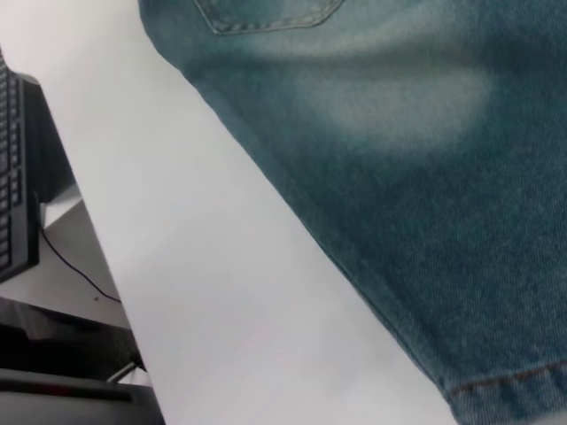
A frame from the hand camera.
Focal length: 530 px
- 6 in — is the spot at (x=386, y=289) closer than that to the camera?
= no
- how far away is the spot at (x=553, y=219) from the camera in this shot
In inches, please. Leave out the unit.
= 9.0
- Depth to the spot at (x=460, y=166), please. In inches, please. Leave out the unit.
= 10.0
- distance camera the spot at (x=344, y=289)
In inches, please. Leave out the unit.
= 10.2
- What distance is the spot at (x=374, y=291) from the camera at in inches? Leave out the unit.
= 9.8
